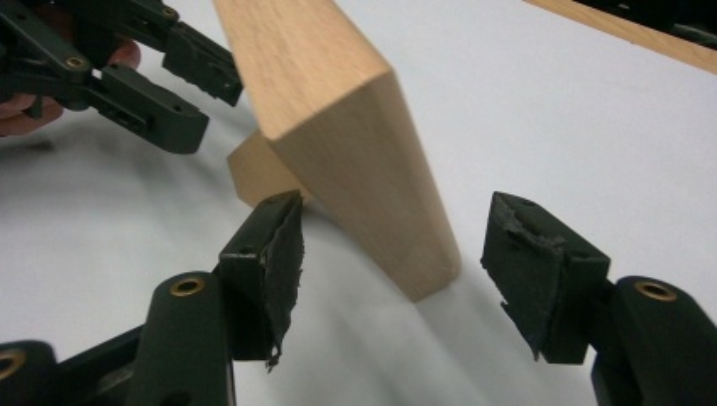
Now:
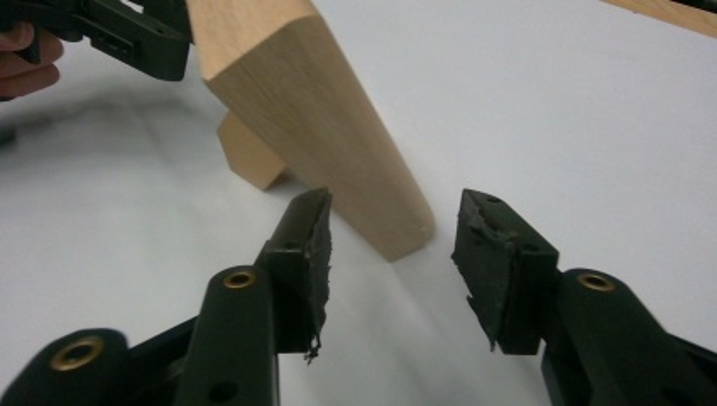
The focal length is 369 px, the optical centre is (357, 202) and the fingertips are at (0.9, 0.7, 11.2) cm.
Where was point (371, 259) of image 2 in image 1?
[394, 299]
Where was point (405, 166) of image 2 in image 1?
[445, 214]
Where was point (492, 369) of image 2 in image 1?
out of view
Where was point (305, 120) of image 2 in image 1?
[364, 177]
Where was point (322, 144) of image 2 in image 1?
[375, 199]
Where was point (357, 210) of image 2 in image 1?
[392, 255]
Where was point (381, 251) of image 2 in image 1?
[405, 291]
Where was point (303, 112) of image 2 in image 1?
[364, 169]
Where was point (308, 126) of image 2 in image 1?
[366, 182]
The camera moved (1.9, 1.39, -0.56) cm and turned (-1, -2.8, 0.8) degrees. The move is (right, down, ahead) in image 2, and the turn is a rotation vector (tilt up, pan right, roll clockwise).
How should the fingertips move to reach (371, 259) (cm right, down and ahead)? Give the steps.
In image 1: (394, 299)
Lens distortion: small
With the camera's turn undone = (394, 299) rotated by (1, 2.8, -0.8) degrees = (413, 292)
Parallax in x = 413 - 371 = 42 px
Pixels from centre = 413 - 357 = 56 px
Depth = (focal length * move right - pixels from centre * move ahead) / parallax = (369 * 1.9 - 56 * (-0.56)) / 42 = (701.1 - (-31.36)) / 42 = 732.46 / 42 = 17.4 cm
Right of the camera = (x - centre x) * depth / focal length = (371 - 357) * 17.4 / 369 = 0.7 cm
Down from the camera = (y - centre y) * depth / focal length = (259 - 202) * 17.4 / 369 = 2.7 cm
Offset = (right, down, depth) - fingertips = (0.7, 2.7, 17.4) - (0.9, 0.7, 11.2) = (-0.2, 2.0, 6.2) cm
Is that point where the fingertips would close? no
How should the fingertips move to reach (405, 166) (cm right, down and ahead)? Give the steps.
In image 1: (445, 214)
Lens distortion: small
With the camera's turn undone = (445, 214) rotated by (1, 2.8, -0.8) degrees = (464, 206)
Parallax in x = 464 - 405 = 59 px
Pixels from centre = 464 - 357 = 107 px
Depth = (focal length * move right - pixels from centre * move ahead) / parallax = (369 * 1.9 - 107 * (-0.56)) / 59 = (701.1 - (-59.92)) / 59 = 761.02 / 59 = 12.9 cm
Right of the camera = (x - centre x) * depth / focal length = (405 - 357) * 12.9 / 369 = 1.7 cm
Down from the camera = (y - centre y) * depth / focal length = (166 - 202) * 12.9 / 369 = -1.3 cm
Offset = (right, down, depth) - fingertips = (1.7, -1.3, 12.9) - (0.9, 0.7, 11.2) = (0.8, -2.0, 1.7) cm
Is that point where the fingertips would close? no
